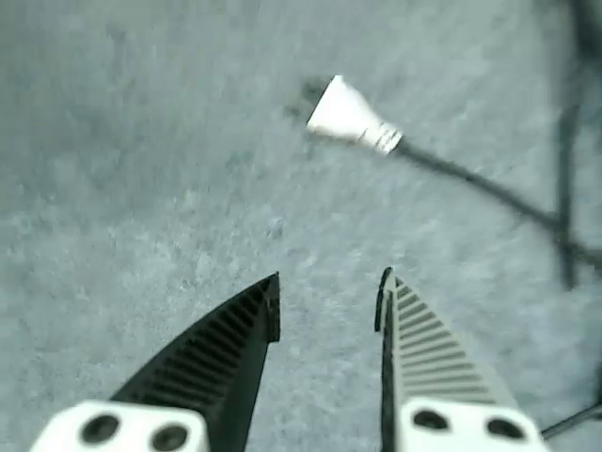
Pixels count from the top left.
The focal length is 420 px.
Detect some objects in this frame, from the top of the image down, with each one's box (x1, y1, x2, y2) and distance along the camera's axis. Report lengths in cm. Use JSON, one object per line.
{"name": "white power plug", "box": [307, 75, 403, 154], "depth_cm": 17.7}
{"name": "black cable", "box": [390, 138, 602, 273], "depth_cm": 18.8}
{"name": "black cable", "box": [541, 404, 602, 441], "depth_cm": 21.0}

